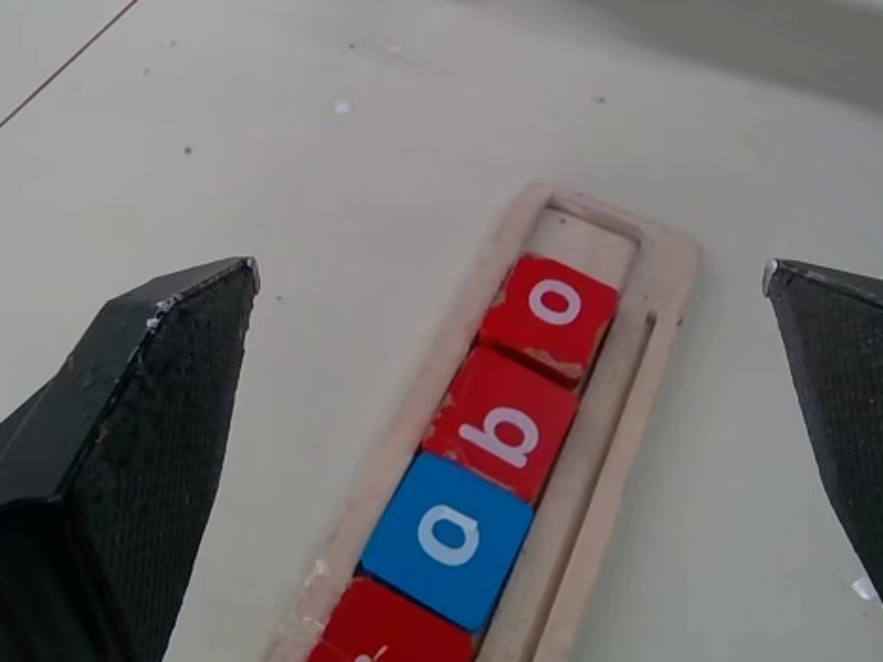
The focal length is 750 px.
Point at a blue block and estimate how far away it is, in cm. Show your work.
Pixel: (451, 530)
Opposite edges: (417, 601), (483, 480)
Apparent span = √((483 - 417)² + (601 - 480)²) = 138 px
Actual span ≈ 3.0 cm
Depth = focal length · actual span / apparent span = 750 · 3.0 / 138 = 16.3 cm
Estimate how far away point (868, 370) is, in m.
0.076
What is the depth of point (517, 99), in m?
0.258
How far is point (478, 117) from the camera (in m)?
0.251
